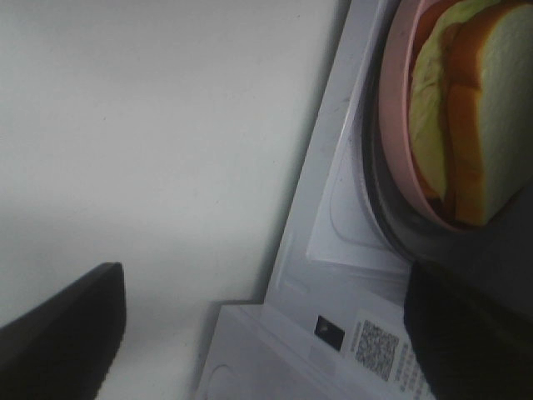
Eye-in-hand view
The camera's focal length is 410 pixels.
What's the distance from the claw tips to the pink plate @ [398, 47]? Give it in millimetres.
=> 181 millimetres
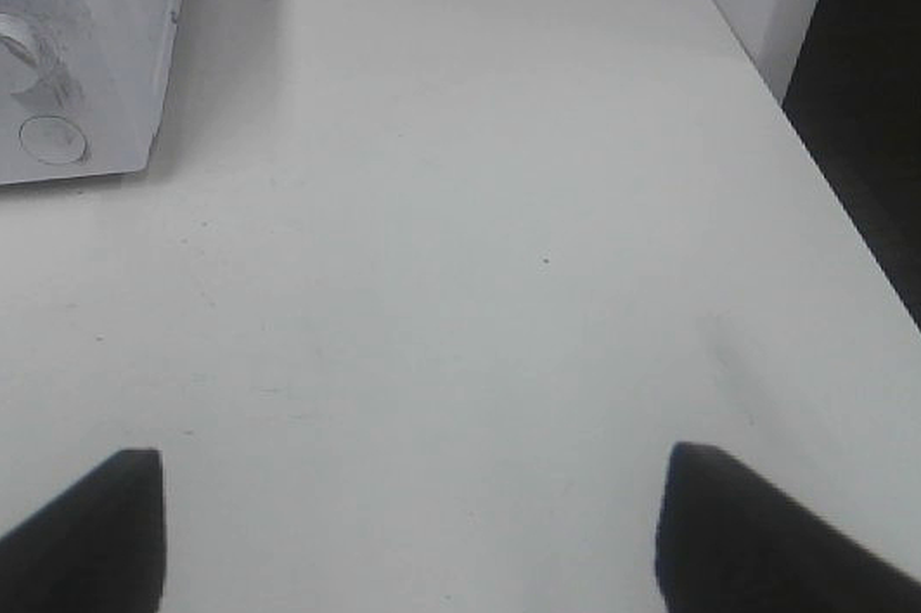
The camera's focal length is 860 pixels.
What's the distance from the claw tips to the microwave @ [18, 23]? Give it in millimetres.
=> 408 millimetres
